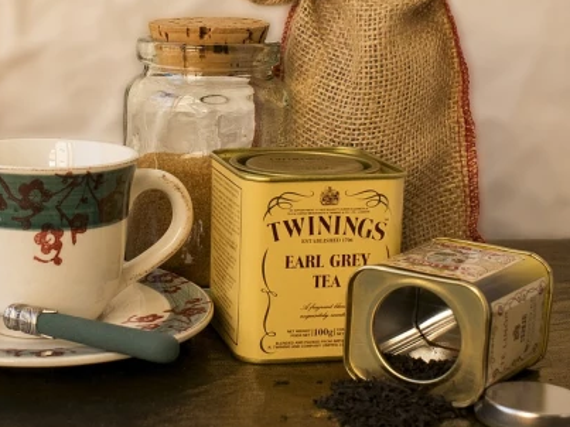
extra camera distance the glass jar at <198, 118> compared to the saucer at <23, 352>: 13 centimeters
depth reading for the spot at <536, 303>: 65 centimeters
nearer the camera, the spot at <293, 406> or the burlap sack: the spot at <293, 406>
the teacup at <54, 224> distance from the spot at <485, 308>: 19 centimeters
distance between the saucer at <23, 352> and the glass jar at <198, 118>: 18 centimeters
